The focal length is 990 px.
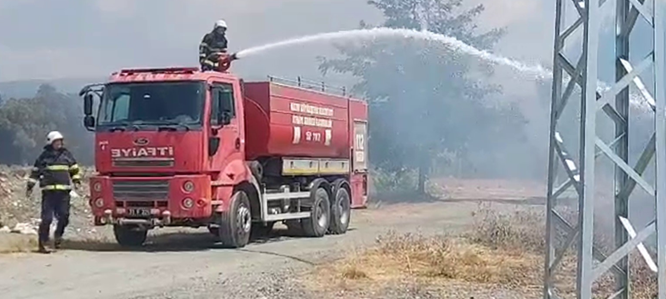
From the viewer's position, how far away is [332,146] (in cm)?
1974

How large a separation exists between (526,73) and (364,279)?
45.3 ft

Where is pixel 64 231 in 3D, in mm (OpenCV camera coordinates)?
(-4741, 1460, 17547)

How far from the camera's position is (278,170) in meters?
17.4

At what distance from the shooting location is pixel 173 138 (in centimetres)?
1499

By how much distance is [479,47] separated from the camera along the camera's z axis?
32.9m

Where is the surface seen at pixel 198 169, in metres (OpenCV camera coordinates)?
(-2.05, 0.30, 15.08)

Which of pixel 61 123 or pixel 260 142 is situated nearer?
pixel 260 142

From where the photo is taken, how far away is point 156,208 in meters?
15.2

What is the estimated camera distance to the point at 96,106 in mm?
15510

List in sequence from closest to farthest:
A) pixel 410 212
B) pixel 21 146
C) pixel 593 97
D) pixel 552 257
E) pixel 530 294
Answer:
pixel 593 97, pixel 552 257, pixel 530 294, pixel 410 212, pixel 21 146

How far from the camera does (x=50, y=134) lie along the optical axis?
15.1 metres

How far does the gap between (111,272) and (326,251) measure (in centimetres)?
378

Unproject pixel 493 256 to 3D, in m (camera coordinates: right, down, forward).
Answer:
(2.29, 1.52, 14.02)

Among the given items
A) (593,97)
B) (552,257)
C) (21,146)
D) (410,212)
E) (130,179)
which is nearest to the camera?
(593,97)

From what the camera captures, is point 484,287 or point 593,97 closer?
point 593,97

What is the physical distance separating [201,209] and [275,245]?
2.28 meters

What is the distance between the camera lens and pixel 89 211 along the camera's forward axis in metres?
22.8

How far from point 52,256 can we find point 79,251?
2.82 feet

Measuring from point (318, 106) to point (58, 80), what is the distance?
88.3 feet

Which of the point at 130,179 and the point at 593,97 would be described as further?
the point at 130,179

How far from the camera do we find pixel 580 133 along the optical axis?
5.35 metres

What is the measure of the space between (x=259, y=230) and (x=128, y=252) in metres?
3.58
